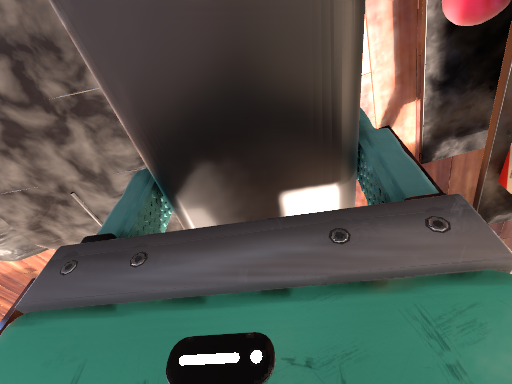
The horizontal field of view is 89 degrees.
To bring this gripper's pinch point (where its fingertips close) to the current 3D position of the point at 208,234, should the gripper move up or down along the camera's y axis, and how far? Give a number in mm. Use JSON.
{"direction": "down", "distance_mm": 42}

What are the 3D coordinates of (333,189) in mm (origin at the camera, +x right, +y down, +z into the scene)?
(33, -1, 109)

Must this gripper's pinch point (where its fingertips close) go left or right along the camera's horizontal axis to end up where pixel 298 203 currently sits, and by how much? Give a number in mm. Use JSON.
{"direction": "right", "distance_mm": 18}

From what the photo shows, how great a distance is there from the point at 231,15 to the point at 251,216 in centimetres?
7.8

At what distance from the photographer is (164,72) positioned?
80 millimetres

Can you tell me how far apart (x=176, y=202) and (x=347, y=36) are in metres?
0.089

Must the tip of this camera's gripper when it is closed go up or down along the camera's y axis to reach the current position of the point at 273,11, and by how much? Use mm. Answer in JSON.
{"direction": "up", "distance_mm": 17}

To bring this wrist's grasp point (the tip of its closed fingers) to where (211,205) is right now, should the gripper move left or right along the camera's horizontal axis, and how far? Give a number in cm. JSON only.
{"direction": "left", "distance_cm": 2.1}

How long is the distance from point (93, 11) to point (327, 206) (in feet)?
0.341

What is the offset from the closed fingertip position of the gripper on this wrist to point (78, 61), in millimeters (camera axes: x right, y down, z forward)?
(-202, -117, 144)

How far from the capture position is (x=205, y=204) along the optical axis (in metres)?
0.116

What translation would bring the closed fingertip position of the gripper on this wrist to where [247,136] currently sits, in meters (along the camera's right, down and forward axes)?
(-0.004, 0.011, -0.056)

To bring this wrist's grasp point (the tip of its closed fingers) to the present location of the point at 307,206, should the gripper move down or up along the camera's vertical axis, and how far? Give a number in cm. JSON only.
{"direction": "down", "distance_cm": 3.7}

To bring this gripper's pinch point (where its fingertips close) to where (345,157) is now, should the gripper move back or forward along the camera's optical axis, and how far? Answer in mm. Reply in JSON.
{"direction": "back", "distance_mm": 50}

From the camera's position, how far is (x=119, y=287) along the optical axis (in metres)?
0.062

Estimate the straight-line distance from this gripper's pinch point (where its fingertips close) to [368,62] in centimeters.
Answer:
75.1

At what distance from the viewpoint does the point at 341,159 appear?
3.94 inches

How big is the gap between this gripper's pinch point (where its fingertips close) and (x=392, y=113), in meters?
0.845

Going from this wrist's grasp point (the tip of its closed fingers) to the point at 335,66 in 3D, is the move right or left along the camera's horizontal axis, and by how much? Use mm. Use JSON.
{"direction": "right", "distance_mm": 23}

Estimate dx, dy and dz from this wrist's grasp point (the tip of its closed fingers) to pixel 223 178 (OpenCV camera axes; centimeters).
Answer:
(-1.4, 2.5, -4.3)
